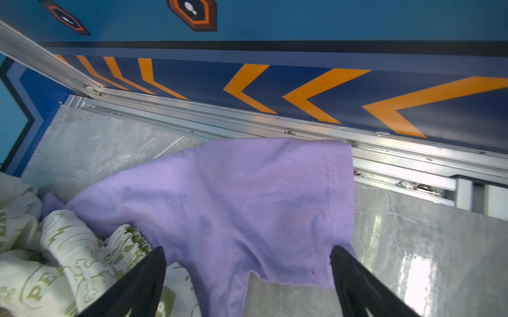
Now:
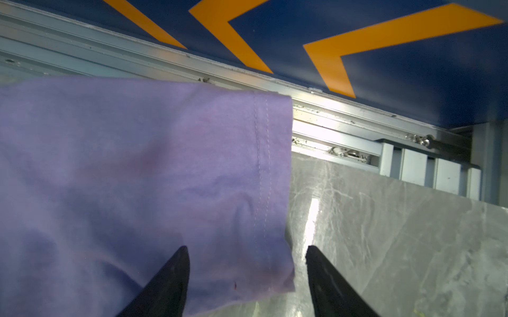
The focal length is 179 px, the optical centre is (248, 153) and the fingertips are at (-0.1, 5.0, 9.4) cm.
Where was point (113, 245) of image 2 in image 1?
[240, 228]
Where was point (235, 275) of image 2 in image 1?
[312, 264]
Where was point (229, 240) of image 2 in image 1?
[308, 238]
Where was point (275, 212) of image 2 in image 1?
[342, 224]
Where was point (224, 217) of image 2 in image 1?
[305, 222]
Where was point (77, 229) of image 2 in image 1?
[224, 217]
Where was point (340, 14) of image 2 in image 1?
[398, 85]
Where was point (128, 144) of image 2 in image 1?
[250, 173]
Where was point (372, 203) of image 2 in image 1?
[440, 230]
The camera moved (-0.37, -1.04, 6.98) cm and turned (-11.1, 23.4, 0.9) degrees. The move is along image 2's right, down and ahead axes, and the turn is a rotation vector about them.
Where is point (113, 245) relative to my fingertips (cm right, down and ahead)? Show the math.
Match in image 1: (240, 228)
Lens distortion: small
With the camera's turn undone = (240, 228) rotated by (11.1, -23.4, -0.9) degrees = (165, 196)
Parallax in x = 165 − 113 = 52 px
Pixels from centre = 165 − 248 = -83 px
Depth = (focal length × move right − pixels from centre × move ahead) ÷ parallax = (179 × (-0.37) − (-83) × 6.98) ÷ 52 = (-66.23 − (-579.34)) ÷ 52 = 513.11 ÷ 52 = 9.9 cm
Right of the camera ≈ -7.5 cm
Down from the camera ≈ 4.8 cm
Offset = (right, down, depth) − fingertips = (-7.5, 4.8, 9.9) − (-0.1, 5.0, 9.4) = (-7.4, -0.2, 0.5) cm
Would the fingertips close on that exact spot? no
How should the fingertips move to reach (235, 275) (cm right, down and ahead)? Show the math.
Match in image 1: (312, 264)
Lens distortion: small
With the camera's turn undone = (312, 264) rotated by (11.1, -23.4, -0.9) degrees = (235, 216)
Parallax in y = 216 − 275 = -59 px
Pixels from centre = 216 − 153 = 63 px
Depth = (focal length × move down − pixels from centre × move ahead) ÷ parallax = (179 × (-1.04) − 63 × 6.98) ÷ (-59) = (-186.16 − 439.74) ÷ (-59) = -625.9 ÷ (-59) = 10.6 cm
Right of the camera ≈ -0.8 cm
Down from the camera ≈ 6.8 cm
Offset = (right, down, depth) − fingertips = (-0.8, 6.8, 10.6) − (-0.1, 5.0, 9.4) = (-0.7, 1.8, 1.2) cm
Would the fingertips close on that exact spot? no
